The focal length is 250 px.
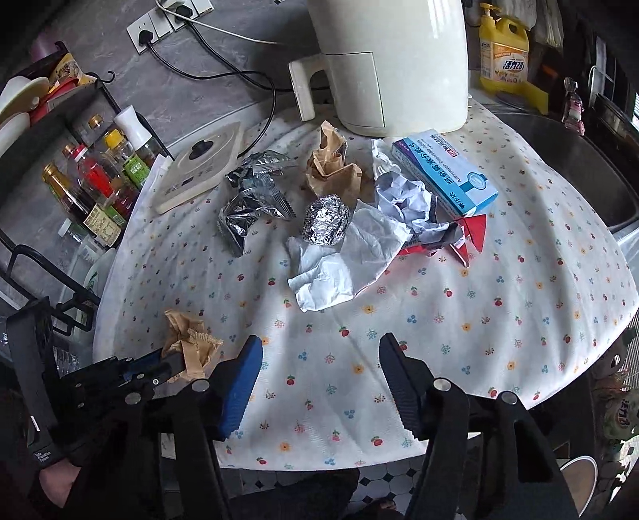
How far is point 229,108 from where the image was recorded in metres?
0.423

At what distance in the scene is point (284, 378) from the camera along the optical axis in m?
0.180

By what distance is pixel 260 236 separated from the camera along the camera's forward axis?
266 millimetres

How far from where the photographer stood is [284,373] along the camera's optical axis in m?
0.182

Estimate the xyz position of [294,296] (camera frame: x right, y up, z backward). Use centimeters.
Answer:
(-2.2, -1.9, -21.6)

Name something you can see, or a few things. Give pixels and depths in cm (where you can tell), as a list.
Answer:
- brown paper bag (332, 164): 23.2 cm
- foil ball (326, 220): 19.8 cm
- red wrapper (467, 236)
- sink (559, 160)
- flat cooker (200, 168): 35.5 cm
- white tissue (344, 260): 21.4 cm

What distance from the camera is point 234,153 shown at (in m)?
0.355

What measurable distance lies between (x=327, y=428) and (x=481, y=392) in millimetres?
114

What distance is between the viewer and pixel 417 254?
0.203 meters

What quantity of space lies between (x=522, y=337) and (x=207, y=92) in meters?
0.636

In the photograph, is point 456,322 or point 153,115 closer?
point 456,322

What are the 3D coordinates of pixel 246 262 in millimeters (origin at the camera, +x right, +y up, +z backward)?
(-77, 12, -252)

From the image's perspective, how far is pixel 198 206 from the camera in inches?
12.68

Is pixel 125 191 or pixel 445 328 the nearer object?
pixel 445 328

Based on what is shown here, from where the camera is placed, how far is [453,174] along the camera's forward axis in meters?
0.200

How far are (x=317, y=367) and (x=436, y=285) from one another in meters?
0.115

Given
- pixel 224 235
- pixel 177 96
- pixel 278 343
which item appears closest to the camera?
pixel 278 343

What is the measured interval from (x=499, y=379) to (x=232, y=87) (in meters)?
0.619
